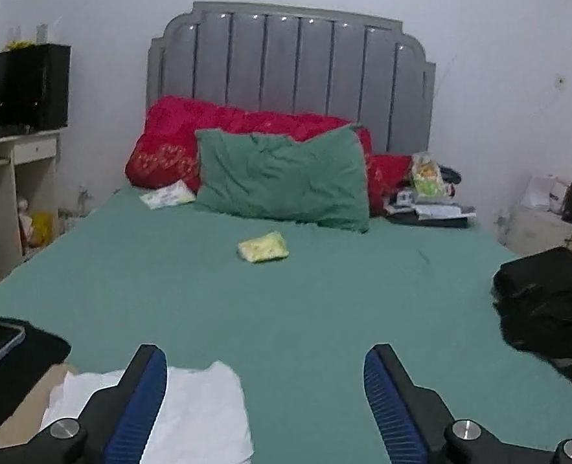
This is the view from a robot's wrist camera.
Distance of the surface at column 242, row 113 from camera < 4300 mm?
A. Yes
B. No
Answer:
A
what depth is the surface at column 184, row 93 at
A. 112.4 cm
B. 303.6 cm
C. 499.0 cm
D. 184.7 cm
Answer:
D
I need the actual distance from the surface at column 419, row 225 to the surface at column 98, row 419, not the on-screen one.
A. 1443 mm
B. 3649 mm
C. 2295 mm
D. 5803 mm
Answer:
A
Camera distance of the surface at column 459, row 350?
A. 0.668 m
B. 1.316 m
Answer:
A
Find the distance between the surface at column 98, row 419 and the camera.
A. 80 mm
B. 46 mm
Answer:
A
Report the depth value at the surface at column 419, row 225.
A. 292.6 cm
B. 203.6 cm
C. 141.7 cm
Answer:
C
